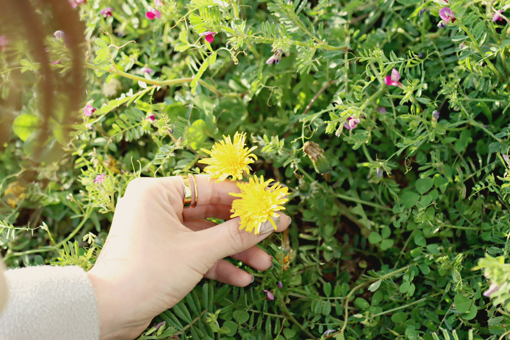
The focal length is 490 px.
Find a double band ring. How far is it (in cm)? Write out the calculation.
Pixel: (188, 191)
Opposite edges: (187, 174), (191, 207)
Apparent size = sqrt((191 - 187)^2 + (207 - 174)^2) = 33 px
Real size: about 2.1 cm
Depth = focal length * real size / apparent size = 490 * 2.1 / 33 = 31.2 cm
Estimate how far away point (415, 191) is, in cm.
33.5
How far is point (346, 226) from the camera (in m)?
0.37
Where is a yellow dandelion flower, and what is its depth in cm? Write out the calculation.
Pixel: (229, 158)
Opposite edges: (206, 172), (256, 146)
Apparent size = sqrt((256 - 206)^2 + (172 - 146)^2) = 56 px
Real size: about 3.3 cm
Depth = focal length * real size / apparent size = 490 * 3.3 / 56 = 28.9 cm
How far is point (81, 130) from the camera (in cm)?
33.6
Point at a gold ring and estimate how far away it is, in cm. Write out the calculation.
Pixel: (186, 190)
Opposite edges: (185, 175), (187, 207)
Apparent size = sqrt((187 - 185)^2 + (207 - 175)^2) = 32 px
Real size: about 2.0 cm
Depth = focal length * real size / apparent size = 490 * 2.0 / 32 = 30.6 cm
